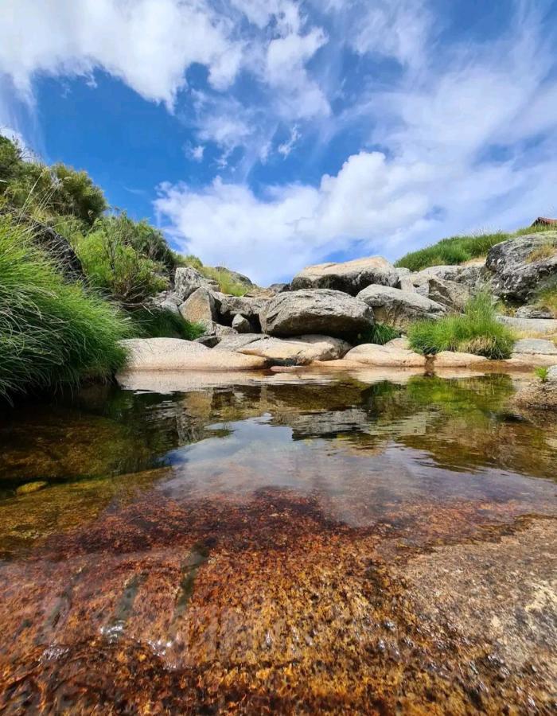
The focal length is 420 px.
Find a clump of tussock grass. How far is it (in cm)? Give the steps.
Pixel: (465, 332)
Endpoints: (408, 336), (509, 329)
Size in the image = √((509 − 408)² + (336 − 329)²) = 101 px
Physical size ≈ 120.0 cm
Depth = focal length × physical size ÷ size in the image = 420 × 120.0 ÷ 101 = 499.0 cm
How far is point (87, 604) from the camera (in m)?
1.234
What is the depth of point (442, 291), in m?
6.875
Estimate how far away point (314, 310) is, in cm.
509.5
